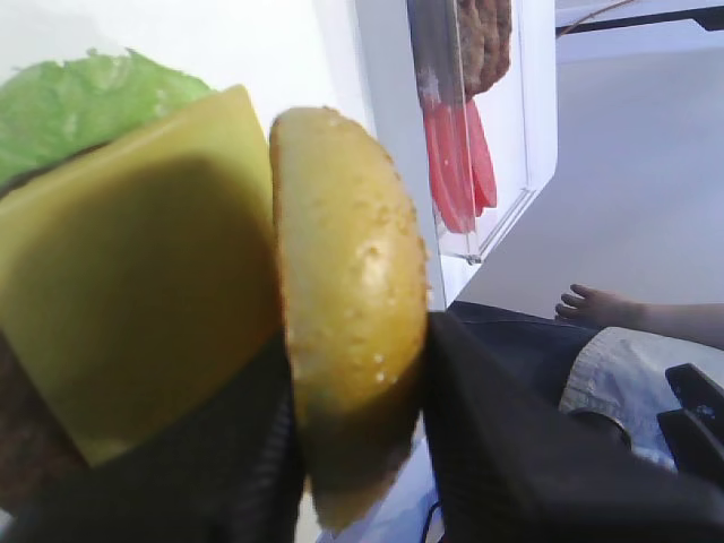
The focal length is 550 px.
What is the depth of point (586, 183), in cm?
153.2
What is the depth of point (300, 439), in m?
0.095
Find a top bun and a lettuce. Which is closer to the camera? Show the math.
Top bun: pixel (345, 294), depth ≈ 8.9 cm
Lettuce: pixel (92, 102), depth ≈ 13.7 cm
Compare the depths: 8.9 < 13.7
Closer to the camera: top bun
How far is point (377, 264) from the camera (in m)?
0.092
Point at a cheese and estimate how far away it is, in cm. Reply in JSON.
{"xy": [126, 260], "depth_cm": 12.0}
